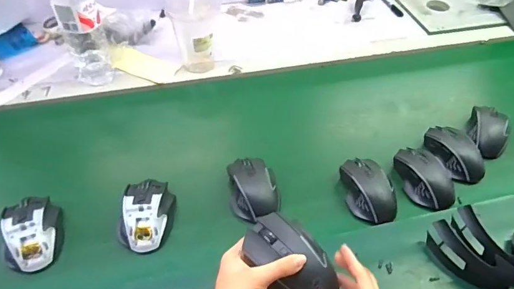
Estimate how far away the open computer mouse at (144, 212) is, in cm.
57.9
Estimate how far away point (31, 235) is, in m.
0.536
